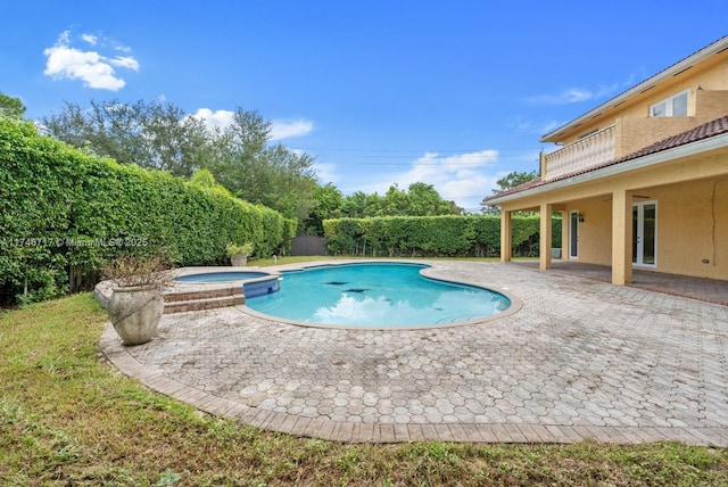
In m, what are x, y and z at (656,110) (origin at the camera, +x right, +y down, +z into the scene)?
(11.13, -5.04, 12.58)

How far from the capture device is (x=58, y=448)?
8.58 feet

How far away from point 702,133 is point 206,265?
18.1 meters

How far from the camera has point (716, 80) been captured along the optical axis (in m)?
10.6

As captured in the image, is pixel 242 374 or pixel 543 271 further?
pixel 543 271

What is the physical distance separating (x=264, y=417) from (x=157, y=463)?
864mm

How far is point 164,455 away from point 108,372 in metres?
2.18

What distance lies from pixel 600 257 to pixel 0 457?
2118cm

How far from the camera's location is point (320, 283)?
14.1m

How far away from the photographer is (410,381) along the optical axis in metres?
3.90

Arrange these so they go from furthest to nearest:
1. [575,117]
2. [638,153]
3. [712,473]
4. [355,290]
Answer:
[575,117] > [355,290] > [638,153] > [712,473]

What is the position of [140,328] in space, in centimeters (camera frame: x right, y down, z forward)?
(-339, 129, 502)

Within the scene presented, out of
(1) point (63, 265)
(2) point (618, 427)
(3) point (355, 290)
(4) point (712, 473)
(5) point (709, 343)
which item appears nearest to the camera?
(4) point (712, 473)

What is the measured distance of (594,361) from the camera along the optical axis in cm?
454

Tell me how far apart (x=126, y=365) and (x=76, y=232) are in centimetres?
619

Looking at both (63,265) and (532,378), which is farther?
(63,265)

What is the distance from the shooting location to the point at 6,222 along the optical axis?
22.4ft

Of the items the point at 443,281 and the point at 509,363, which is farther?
the point at 443,281

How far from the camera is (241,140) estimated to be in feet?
99.6

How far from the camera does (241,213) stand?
59.1ft

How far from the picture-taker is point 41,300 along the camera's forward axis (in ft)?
25.2

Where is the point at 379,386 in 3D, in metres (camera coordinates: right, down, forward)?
(0.18, 1.63, 3.77)

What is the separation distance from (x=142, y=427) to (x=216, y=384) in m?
0.91
